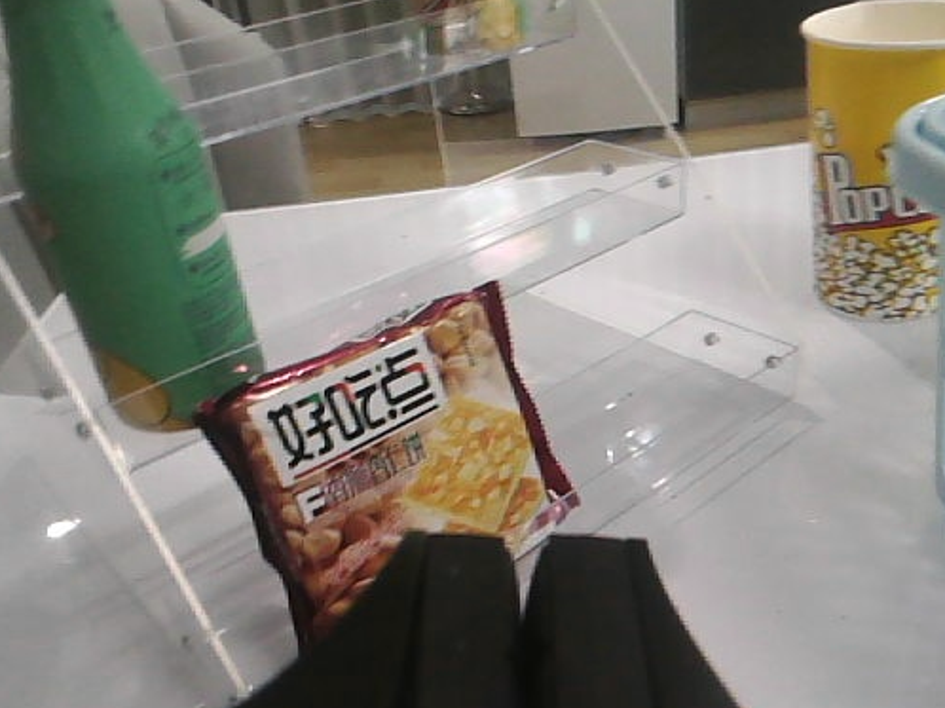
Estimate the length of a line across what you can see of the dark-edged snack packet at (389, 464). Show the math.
Real span ≈ 13.6 cm
Endpoints: (254, 521), (532, 404)
Apparent span = √((532 - 254)² + (521 - 404)²) = 302 px
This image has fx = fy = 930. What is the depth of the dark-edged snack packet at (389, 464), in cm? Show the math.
Depth = focal length · real span / apparent span = 930 · 13.6 / 302 = 41.9 cm
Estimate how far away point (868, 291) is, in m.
0.60
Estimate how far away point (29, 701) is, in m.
0.40
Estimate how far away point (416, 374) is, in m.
0.39
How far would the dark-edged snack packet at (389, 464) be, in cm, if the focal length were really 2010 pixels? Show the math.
Depth = focal length · real span / apparent span = 2010 · 13.6 / 302 = 90.5 cm
